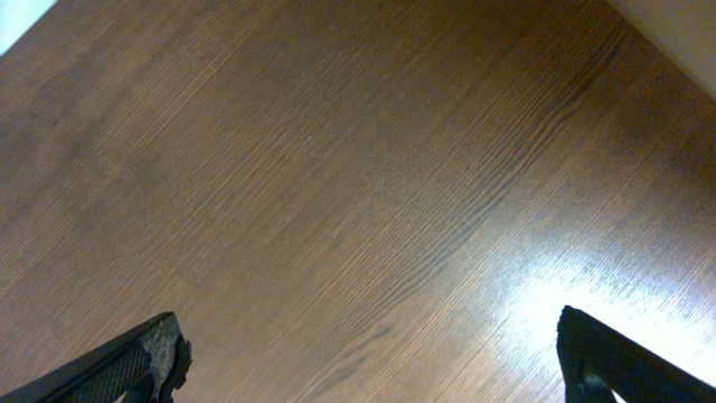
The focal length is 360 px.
1. What is the depth value of the point at (x=394, y=254)?
That's 0.329 meters.
2. What is the depth value of the point at (x=501, y=94)?
That's 0.342 meters.
3. What is the depth value of the point at (x=58, y=136)?
That's 0.320 meters.
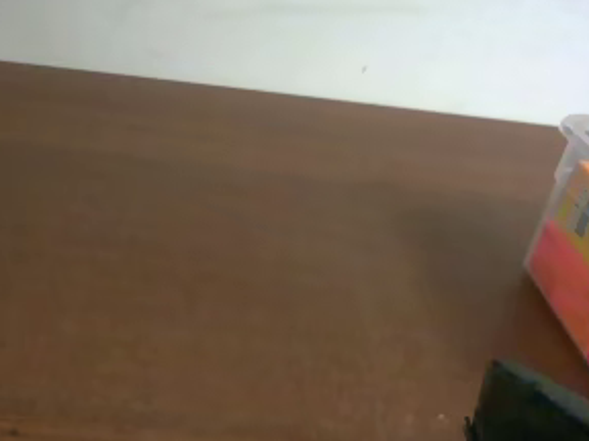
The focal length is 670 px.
4. What is the depth value of the point at (x=39, y=380)?
That's 0.297 meters.
5. What is the depth value of the point at (x=303, y=13)?
That's 0.603 meters.
6. What is the depth value of the point at (x=346, y=113)?
That's 0.627 meters.
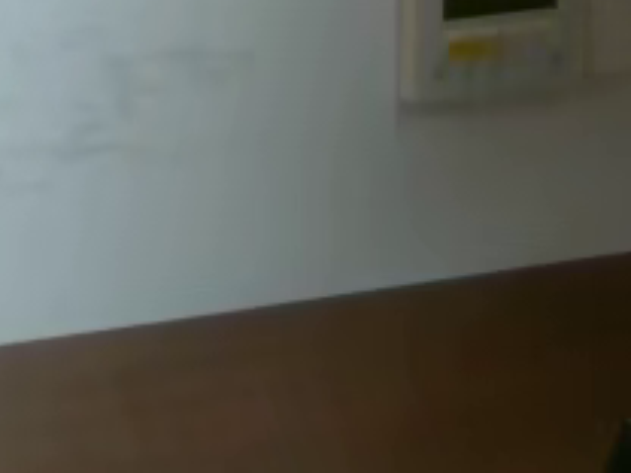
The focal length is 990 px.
7. What is the depth value of the point at (x=183, y=168)?
That's 0.662 meters.
8. What is the depth value of the point at (x=134, y=10)?
That's 0.609 meters.
9. What is the depth value of the point at (x=274, y=219)?
That's 0.701 meters.
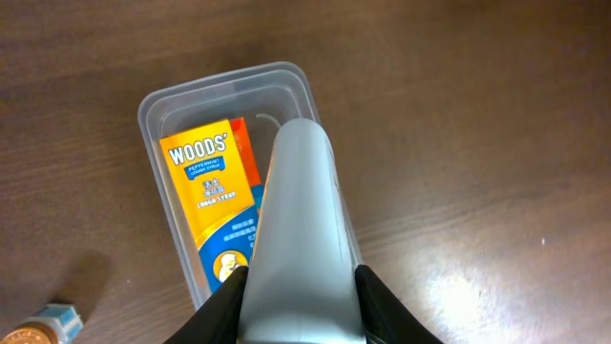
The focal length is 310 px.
10. What is the depth value of the point at (x=91, y=104)?
That's 0.316 meters.
11. What is the depth value of the point at (x=520, y=253)?
That's 0.403 meters.
12. What is the depth value of the point at (x=523, y=75)?
That's 0.413 meters.
